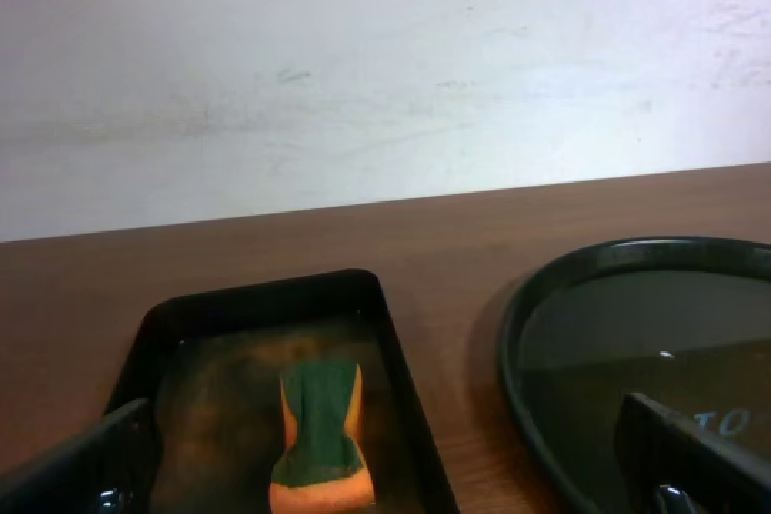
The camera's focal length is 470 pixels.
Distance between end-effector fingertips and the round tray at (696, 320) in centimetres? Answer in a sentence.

The round tray is located 37.3 cm from the end effector's fingertips.

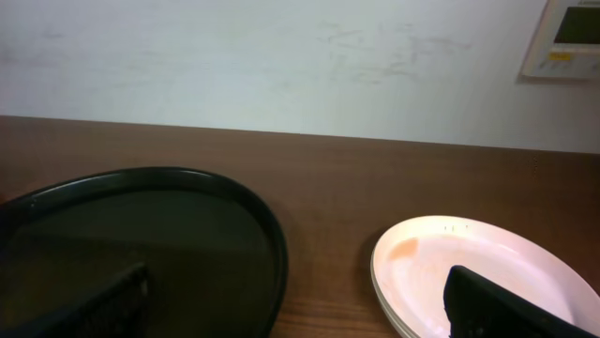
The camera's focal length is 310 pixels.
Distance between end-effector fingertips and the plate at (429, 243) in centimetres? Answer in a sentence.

The plate at (429, 243) is located 29.6 cm from the end effector's fingertips.

